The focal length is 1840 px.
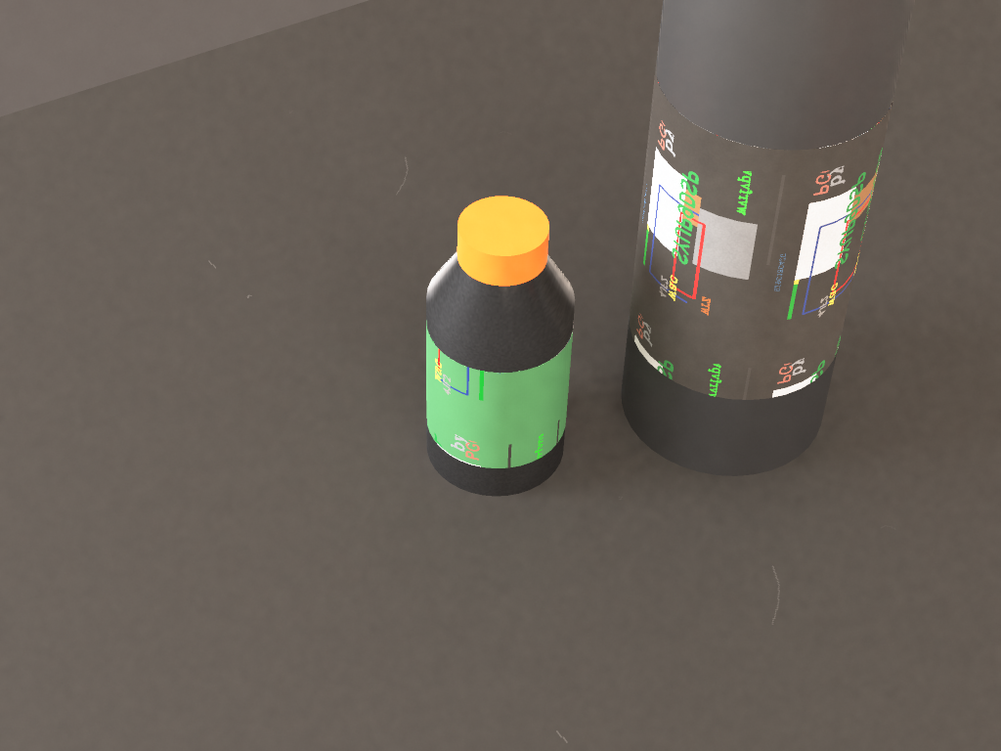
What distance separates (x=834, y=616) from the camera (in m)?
0.626

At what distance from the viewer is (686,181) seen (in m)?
0.587

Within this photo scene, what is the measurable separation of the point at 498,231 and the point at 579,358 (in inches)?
4.77

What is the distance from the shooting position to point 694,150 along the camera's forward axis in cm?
57.7

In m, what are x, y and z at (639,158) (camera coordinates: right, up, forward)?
(0.060, 0.094, 0.797)

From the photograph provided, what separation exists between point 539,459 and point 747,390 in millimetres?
77

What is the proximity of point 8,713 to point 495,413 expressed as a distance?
0.186 meters

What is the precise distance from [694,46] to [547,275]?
0.317ft

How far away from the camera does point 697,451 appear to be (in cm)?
66.3

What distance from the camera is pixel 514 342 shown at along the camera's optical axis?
1.992 ft

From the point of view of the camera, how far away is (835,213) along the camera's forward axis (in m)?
0.588

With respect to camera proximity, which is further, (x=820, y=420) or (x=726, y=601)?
(x=820, y=420)

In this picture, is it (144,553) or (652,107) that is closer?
(652,107)

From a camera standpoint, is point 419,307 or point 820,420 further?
point 419,307

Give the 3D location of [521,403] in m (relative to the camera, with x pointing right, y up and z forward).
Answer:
(0.007, -0.009, 0.627)

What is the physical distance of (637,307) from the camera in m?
0.649

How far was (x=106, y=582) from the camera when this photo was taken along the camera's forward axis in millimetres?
628
